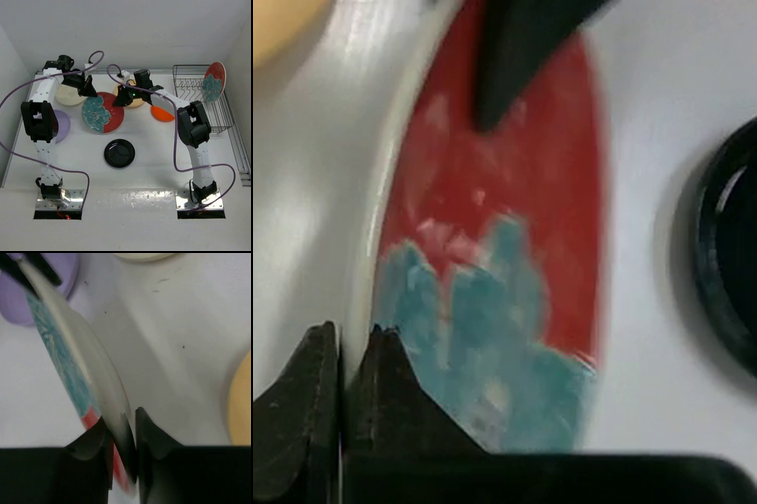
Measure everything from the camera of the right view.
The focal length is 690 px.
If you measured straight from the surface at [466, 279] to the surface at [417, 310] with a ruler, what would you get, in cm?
about 3.0 cm

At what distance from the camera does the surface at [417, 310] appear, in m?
about 0.195 m

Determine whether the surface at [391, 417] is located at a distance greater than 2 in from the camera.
yes

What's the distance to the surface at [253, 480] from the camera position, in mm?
about 68 mm

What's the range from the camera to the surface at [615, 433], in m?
about 0.338 m

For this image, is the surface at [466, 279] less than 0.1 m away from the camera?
no

